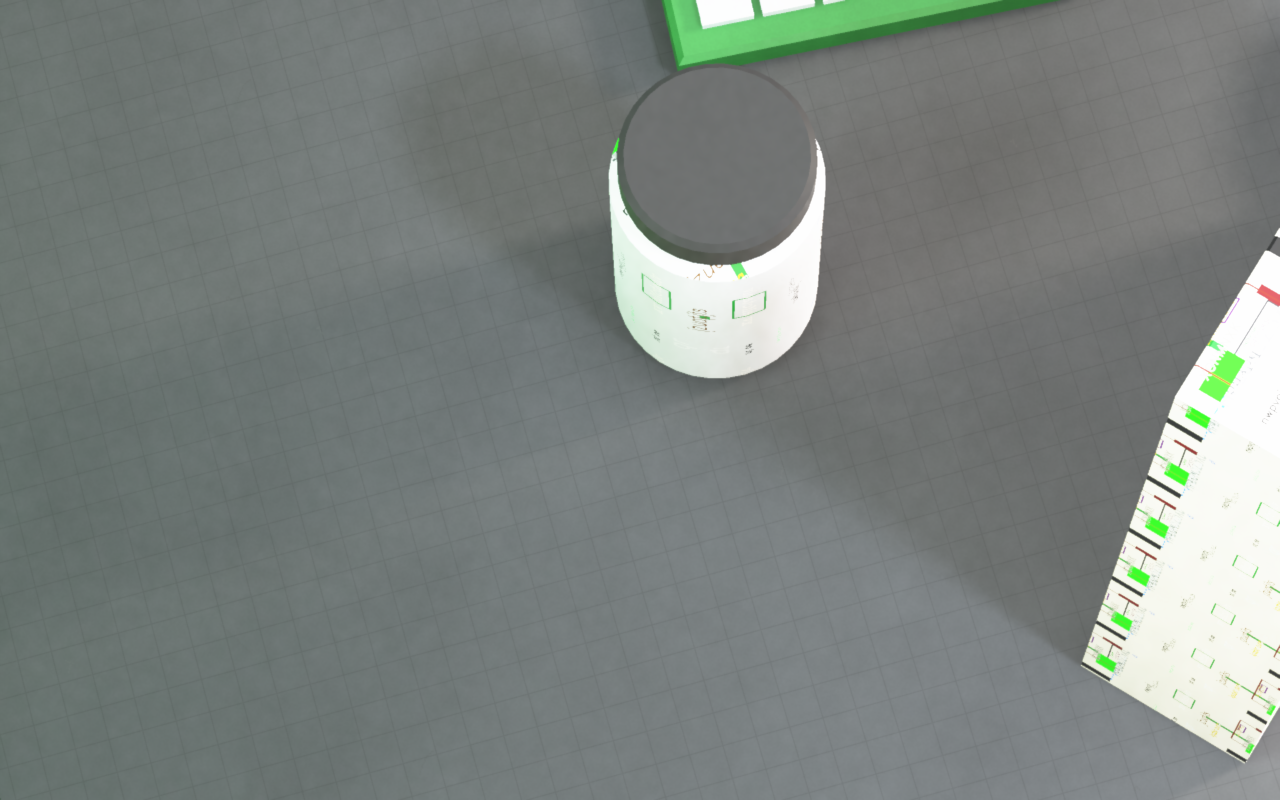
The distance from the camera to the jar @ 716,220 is 4.0 ft.
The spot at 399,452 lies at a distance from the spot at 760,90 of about 0.6 ft.
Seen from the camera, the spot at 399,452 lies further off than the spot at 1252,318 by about 0.9 ft.
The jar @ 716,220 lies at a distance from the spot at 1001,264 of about 0.5 ft.
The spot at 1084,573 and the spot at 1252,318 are 0.9 ft apart.
